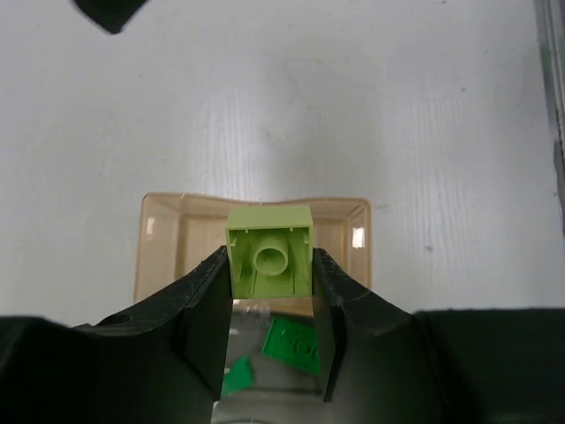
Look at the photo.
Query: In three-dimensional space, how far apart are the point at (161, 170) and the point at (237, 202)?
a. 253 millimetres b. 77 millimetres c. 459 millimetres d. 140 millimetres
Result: b. 77 millimetres
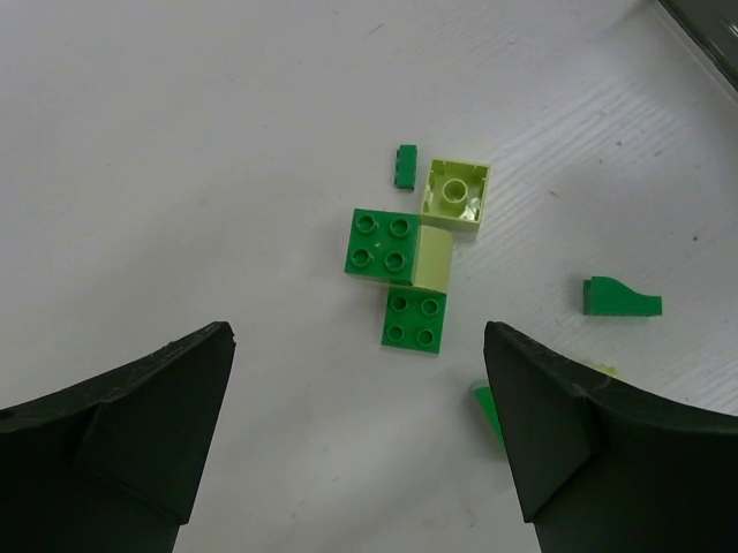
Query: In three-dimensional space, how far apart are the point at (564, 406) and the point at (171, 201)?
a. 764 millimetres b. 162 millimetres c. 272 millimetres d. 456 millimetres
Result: c. 272 millimetres
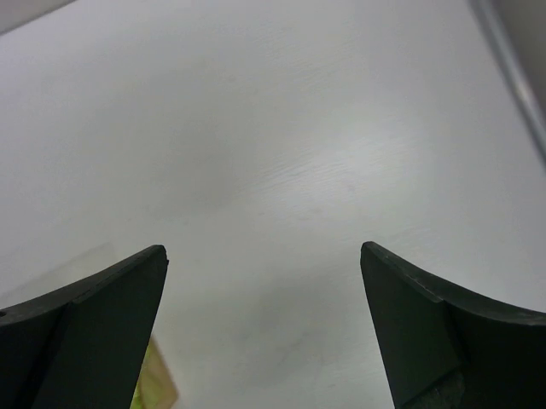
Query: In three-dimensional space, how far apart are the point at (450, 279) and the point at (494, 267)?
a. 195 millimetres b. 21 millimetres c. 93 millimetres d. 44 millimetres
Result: d. 44 millimetres
